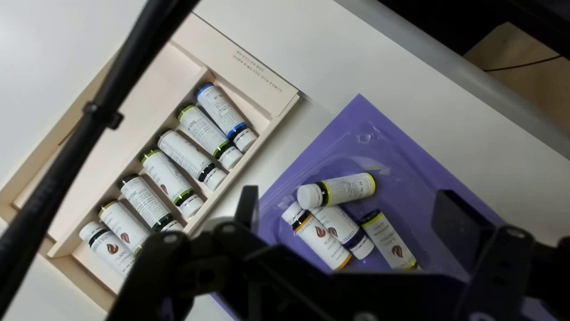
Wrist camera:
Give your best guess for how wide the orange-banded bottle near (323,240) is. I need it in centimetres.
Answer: 2.3
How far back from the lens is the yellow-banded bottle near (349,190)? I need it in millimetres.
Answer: 303
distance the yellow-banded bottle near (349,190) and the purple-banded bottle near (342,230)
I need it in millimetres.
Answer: 40
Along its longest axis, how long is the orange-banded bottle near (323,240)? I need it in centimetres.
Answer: 7.6
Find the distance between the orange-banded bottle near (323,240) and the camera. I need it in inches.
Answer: 12.2
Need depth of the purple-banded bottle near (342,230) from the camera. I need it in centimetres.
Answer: 31.1
